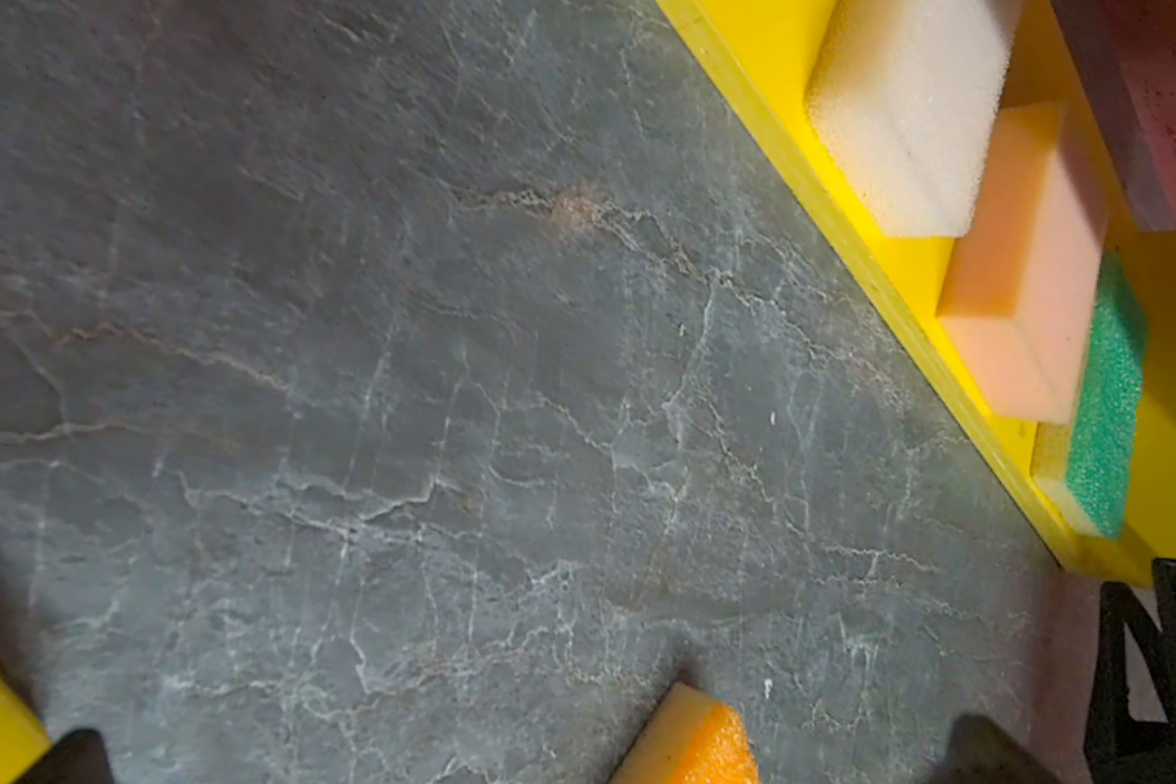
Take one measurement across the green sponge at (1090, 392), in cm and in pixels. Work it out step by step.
Physical size ≈ 12.6 cm
Opposite edges: (1072, 529), (1110, 252)
Size in the image = √((1110 - 1072)² + (529 - 252)²) = 280 px
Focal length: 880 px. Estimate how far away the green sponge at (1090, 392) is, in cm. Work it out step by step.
Distance from the camera = focal length · physical size / size in the image = 880 · 12.6 / 280 = 39.6 cm
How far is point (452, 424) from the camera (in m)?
0.20
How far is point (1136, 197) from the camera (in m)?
0.57
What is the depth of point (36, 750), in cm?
12.6
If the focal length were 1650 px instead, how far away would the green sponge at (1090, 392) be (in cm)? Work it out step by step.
Distance from the camera = focal length · physical size / size in the image = 1650 · 12.6 / 280 = 74.2 cm
